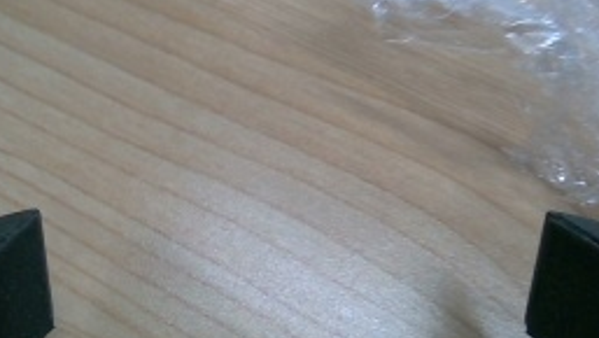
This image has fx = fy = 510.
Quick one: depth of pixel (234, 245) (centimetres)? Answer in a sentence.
Pixel (234, 245) sits 11.2 centimeters from the camera.
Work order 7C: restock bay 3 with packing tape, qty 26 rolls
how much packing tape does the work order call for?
26 rolls
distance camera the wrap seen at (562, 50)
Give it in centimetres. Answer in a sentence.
The distance from the camera to the wrap seen at (562, 50) comes out to 14.0 centimeters.
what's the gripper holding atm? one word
Nothing
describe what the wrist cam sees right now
The camera looks at a light brown wood-grain surface with diagonal lines and a soft glare near the bottom. Some crumpled see-through plastic sits in the upper right. Dark gripper fingers poke in at the lower left and lower right.
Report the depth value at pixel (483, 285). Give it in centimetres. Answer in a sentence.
The distance between the lens and pixel (483, 285) is 11.4 centimeters.
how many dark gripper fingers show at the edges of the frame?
Two gripper fingers are visible.
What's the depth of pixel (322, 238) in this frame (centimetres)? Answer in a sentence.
Pixel (322, 238) appears at a camera distance of 11.5 centimeters.
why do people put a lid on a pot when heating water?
It traps heat so the water boils faster.
